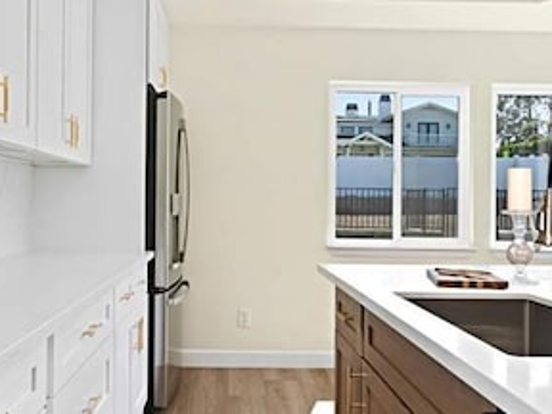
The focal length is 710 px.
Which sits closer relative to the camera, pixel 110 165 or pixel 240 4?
pixel 110 165

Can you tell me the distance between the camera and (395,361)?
1861 millimetres

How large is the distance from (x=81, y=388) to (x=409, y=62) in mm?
4060

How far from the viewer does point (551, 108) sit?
18.6 ft

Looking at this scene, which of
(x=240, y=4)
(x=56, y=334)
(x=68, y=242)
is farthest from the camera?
(x=240, y=4)

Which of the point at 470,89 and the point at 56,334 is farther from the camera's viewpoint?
the point at 470,89

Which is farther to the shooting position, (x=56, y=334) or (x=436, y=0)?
(x=436, y=0)

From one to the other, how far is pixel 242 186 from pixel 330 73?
1.08 metres

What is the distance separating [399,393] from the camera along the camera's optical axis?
5.90 feet

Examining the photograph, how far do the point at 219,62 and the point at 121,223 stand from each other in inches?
78.4

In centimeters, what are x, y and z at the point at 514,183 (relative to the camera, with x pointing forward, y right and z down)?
(256, 84, -8)

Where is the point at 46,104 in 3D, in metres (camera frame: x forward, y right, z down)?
(2.75, -0.91, -0.40)

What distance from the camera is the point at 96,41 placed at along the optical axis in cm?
369

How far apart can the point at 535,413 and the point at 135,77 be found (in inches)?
124

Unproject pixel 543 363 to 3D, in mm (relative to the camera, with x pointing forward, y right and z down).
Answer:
(1168, 428, 251)

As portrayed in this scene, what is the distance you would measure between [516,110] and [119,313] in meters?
3.92

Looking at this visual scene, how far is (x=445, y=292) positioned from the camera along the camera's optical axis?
2.22 metres

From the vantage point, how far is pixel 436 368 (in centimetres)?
147

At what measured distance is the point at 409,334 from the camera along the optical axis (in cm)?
157

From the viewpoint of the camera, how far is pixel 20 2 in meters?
2.39

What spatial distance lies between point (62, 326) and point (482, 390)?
1.10 m

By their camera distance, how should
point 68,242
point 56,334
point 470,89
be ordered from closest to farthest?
point 56,334
point 68,242
point 470,89

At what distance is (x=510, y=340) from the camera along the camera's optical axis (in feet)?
7.16
